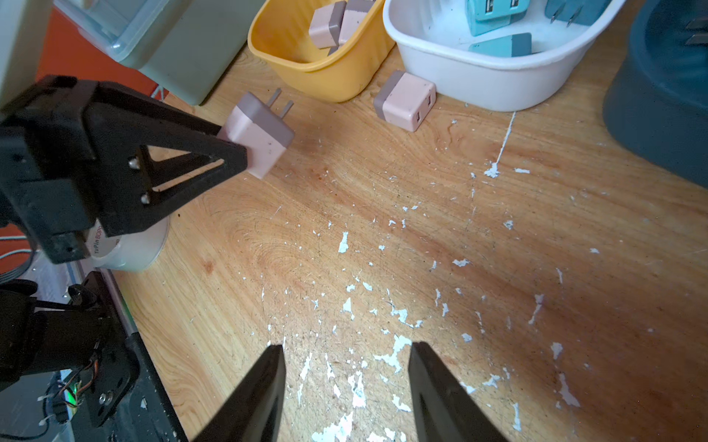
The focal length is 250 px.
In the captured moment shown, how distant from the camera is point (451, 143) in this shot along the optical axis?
228mm

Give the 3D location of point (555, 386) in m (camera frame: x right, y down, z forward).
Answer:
(0.129, 0.099, 0.153)

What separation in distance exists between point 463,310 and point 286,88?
1.076 feet

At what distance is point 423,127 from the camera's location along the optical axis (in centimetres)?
24.4

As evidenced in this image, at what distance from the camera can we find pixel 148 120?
136mm

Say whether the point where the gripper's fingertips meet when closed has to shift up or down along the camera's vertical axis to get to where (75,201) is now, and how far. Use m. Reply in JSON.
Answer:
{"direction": "up", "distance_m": 0.056}

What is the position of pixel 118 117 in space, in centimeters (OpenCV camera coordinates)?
(-11.4, -4.6, 12.5)

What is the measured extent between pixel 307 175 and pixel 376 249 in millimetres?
116

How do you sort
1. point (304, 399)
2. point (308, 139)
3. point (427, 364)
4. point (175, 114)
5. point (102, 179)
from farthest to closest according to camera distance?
point (308, 139)
point (304, 399)
point (175, 114)
point (102, 179)
point (427, 364)

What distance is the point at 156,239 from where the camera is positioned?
0.335 meters

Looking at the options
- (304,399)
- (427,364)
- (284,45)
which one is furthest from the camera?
(284,45)

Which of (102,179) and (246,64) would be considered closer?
(102,179)

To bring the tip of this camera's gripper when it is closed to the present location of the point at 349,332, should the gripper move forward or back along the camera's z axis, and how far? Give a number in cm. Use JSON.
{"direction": "forward", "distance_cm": 11.6}

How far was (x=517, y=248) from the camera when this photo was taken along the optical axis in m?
0.183

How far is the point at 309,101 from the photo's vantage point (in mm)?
319

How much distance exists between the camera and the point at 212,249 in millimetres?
304

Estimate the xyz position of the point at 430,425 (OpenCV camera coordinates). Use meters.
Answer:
(0.028, 0.065, 0.082)

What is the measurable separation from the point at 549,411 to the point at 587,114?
200 millimetres

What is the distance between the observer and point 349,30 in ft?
0.916

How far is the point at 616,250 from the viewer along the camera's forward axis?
162mm

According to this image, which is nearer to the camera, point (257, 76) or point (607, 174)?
point (607, 174)

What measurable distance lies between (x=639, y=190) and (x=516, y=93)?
0.101m

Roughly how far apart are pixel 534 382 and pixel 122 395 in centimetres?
40.4

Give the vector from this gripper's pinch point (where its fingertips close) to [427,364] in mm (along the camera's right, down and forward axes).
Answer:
(27, -4, -13)

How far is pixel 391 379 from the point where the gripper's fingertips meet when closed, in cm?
11.9

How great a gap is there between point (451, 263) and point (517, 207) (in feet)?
0.209

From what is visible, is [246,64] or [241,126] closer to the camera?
[241,126]
